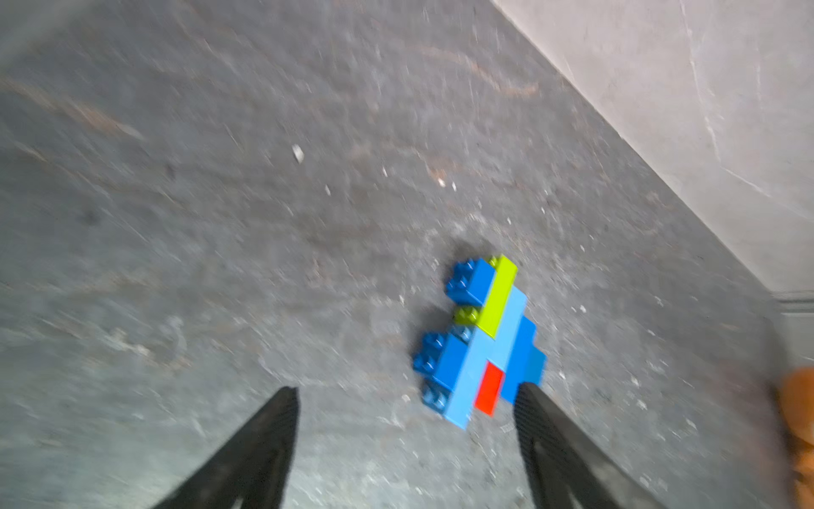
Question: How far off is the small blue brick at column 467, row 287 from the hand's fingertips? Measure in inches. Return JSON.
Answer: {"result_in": 5.4}

